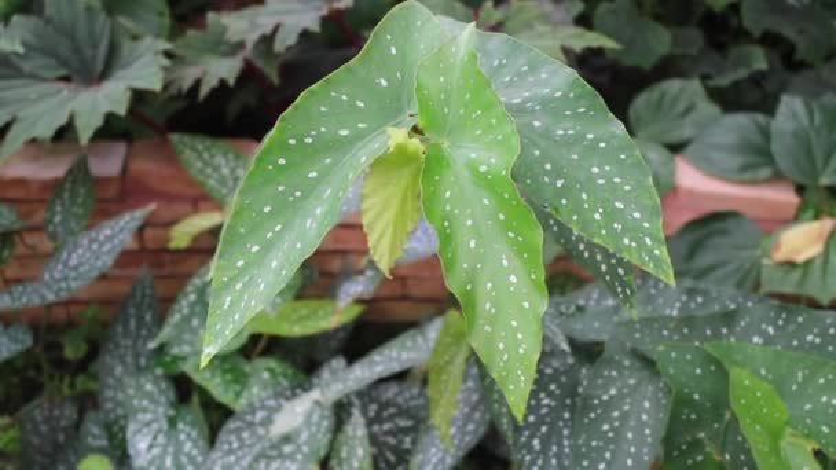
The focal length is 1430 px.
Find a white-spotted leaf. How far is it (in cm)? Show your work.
Pixel: (483, 216)
Opposite edges: (447, 43), (521, 414)
Size in pixels = √((521 − 447)² + (414 − 43)²) = 378 px
Actual size ≈ 15.9 cm
Distance = focal length × actual size / size in pixels = 1430 × 15.9 / 378 = 60.2 cm
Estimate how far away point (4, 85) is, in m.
0.813
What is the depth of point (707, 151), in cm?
87.7
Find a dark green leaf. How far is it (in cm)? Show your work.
Pixel: (719, 250)
Opposite edges: (668, 246), (762, 254)
Size in pixels = √((762 − 668)² + (254 − 246)²) = 94 px
Actual size ≈ 5.7 cm
Distance = focal length × actual size / size in pixels = 1430 × 5.7 / 94 = 86.7 cm
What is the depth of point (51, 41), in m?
0.821
